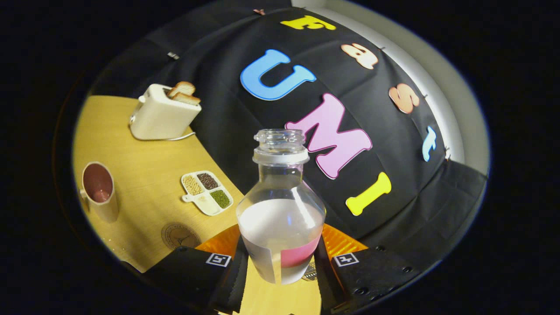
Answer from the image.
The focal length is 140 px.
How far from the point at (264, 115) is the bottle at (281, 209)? 58.8 cm
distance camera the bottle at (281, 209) 8.5 cm
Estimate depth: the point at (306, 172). 63.8 cm
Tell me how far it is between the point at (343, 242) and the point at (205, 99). 80.3 cm
